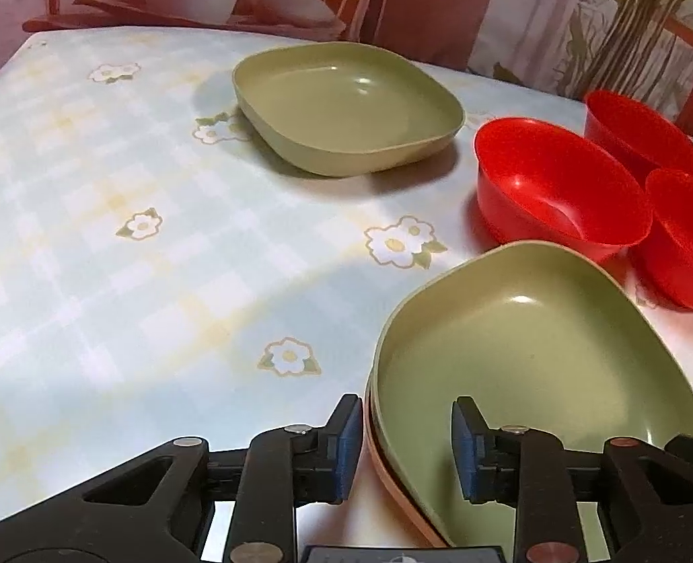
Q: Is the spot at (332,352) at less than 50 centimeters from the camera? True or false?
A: True.
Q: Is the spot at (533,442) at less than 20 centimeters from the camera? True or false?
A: True.
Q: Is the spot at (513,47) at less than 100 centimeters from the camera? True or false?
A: True.
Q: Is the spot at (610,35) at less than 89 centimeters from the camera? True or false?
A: True.
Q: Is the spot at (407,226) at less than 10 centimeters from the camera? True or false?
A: False.
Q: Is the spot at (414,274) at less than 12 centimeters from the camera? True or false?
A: False.
